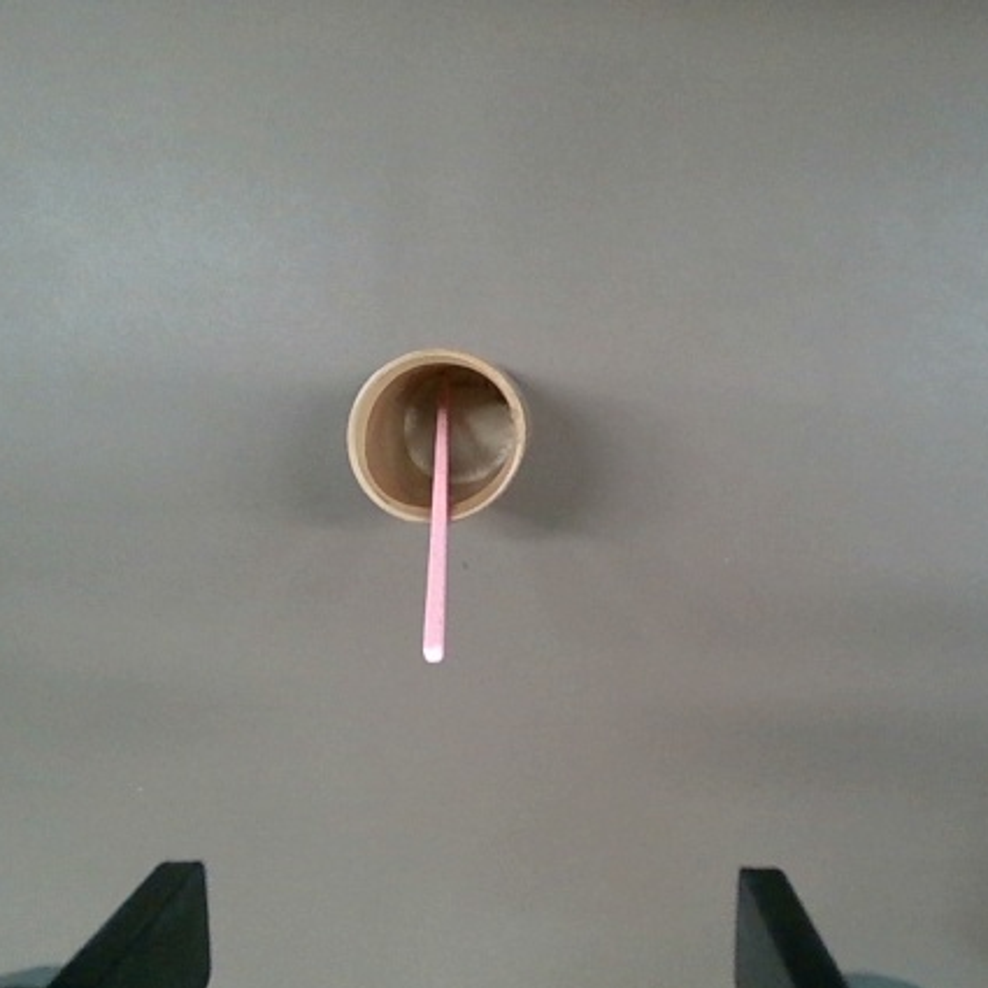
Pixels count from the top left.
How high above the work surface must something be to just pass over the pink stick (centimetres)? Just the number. 20.8
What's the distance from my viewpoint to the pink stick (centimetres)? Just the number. 35.9
